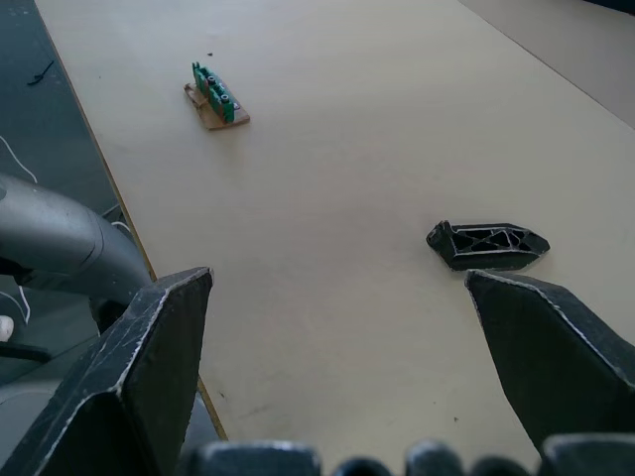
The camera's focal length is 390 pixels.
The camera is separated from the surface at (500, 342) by 91 mm.
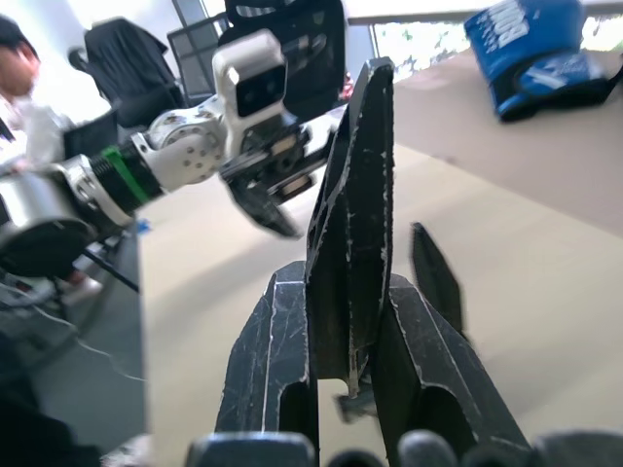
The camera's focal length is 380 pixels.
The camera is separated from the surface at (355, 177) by 67 mm.
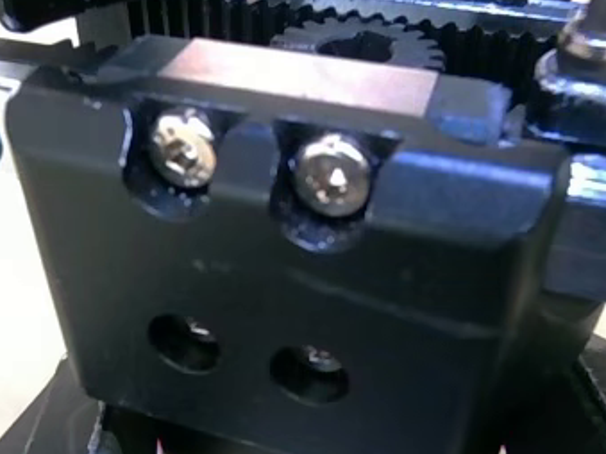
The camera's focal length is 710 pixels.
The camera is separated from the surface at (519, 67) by 68 mm.
